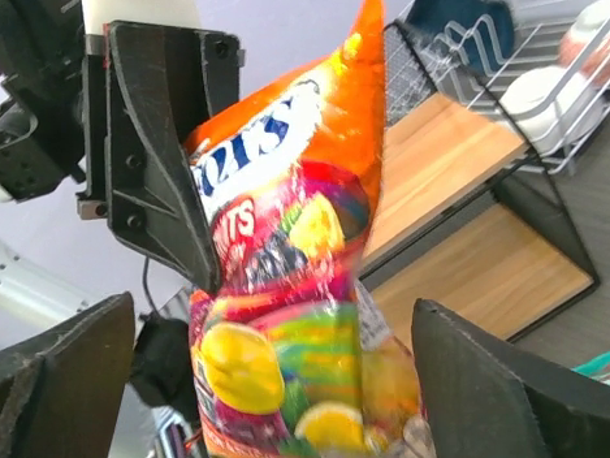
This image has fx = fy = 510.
[request] Compute the norm of the vector from the spot at x=318, y=47 to the spot at x=507, y=56. In millimeters, please. No need to be exact.
[reply] Around 308 mm.
[request] Which is farther out, the spot at x=315, y=109 or the spot at x=507, y=56?
[reply] The spot at x=507, y=56.
[request] does the spot at x=146, y=344 exceed 400 mm in distance from the camera
Answer yes or no.
[reply] Yes.
[request] Range to the spot at x=180, y=233 (millimeters)? No need to be exact.
[reply] Around 217 mm.
